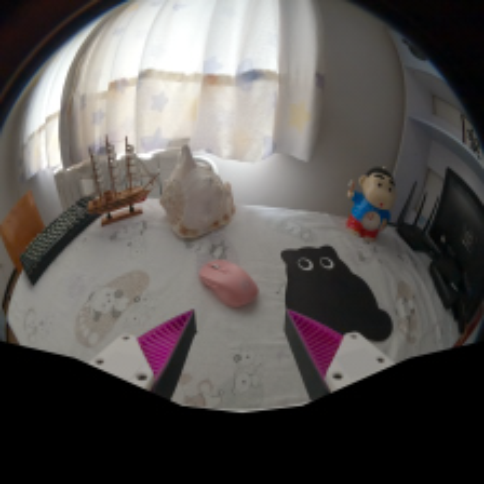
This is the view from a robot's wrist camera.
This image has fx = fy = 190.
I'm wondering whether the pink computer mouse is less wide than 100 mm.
yep
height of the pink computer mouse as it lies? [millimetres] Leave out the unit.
36
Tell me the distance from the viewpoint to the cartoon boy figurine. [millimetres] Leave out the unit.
458
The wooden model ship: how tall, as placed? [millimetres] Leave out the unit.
166
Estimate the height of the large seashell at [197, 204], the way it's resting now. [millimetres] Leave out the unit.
151
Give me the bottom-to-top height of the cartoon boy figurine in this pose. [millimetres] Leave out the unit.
207
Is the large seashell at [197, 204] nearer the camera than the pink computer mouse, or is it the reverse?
pink computer mouse
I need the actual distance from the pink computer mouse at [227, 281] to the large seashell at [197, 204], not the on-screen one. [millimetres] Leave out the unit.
187
